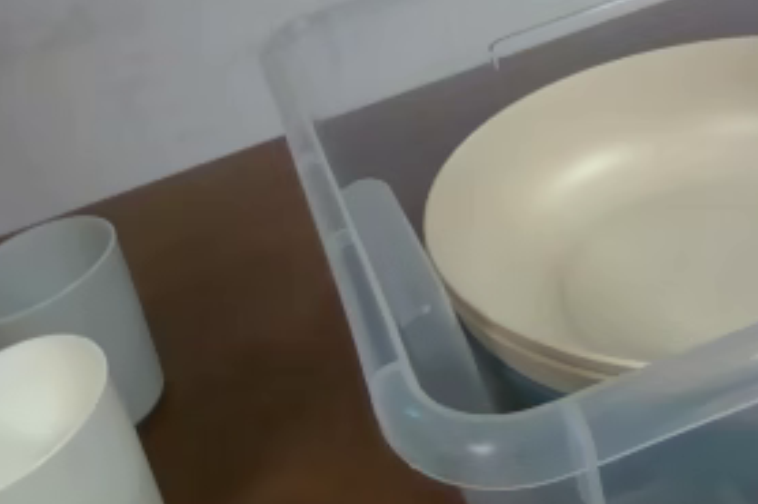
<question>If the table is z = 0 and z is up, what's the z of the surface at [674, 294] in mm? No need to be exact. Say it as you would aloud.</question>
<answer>twenty-nine millimetres</answer>
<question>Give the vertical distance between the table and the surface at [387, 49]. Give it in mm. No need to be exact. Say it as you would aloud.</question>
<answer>one hundred fifteen millimetres</answer>
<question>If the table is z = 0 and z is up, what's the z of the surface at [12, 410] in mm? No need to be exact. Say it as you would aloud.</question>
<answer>sixty-seven millimetres</answer>
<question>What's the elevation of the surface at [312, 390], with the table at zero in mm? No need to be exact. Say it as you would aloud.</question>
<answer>zero millimetres</answer>
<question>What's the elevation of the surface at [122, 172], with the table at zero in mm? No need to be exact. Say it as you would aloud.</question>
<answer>fifteen millimetres</answer>
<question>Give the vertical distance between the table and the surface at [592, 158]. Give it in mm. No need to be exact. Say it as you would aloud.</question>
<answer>fifty-one millimetres</answer>
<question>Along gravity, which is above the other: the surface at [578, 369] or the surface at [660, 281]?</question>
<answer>the surface at [578, 369]</answer>
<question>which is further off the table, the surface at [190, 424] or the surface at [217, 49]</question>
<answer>the surface at [217, 49]</answer>
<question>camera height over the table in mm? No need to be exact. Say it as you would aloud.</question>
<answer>two hundred fifty-two millimetres</answer>
